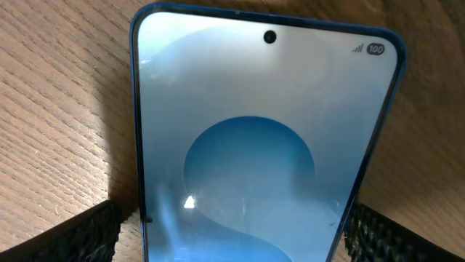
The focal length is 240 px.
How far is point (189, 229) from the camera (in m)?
0.094
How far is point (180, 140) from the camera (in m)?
0.080
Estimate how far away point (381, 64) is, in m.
0.070
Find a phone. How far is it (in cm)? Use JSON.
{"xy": [264, 88], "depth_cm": 7.2}
